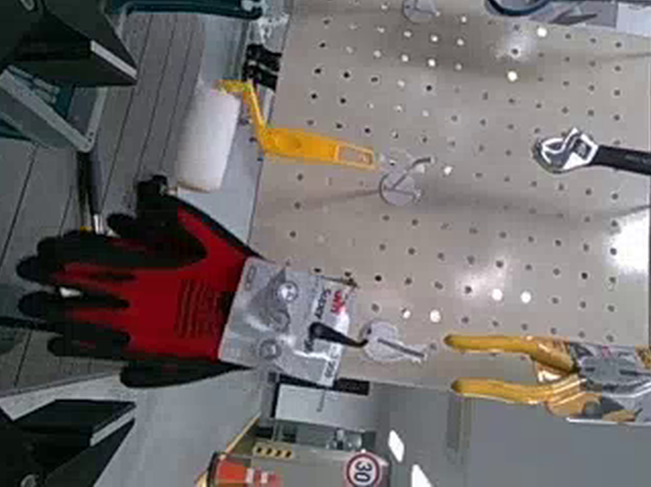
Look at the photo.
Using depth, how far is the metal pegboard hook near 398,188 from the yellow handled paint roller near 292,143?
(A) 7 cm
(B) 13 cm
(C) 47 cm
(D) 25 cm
B
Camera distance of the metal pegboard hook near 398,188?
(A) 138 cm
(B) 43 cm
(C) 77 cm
B
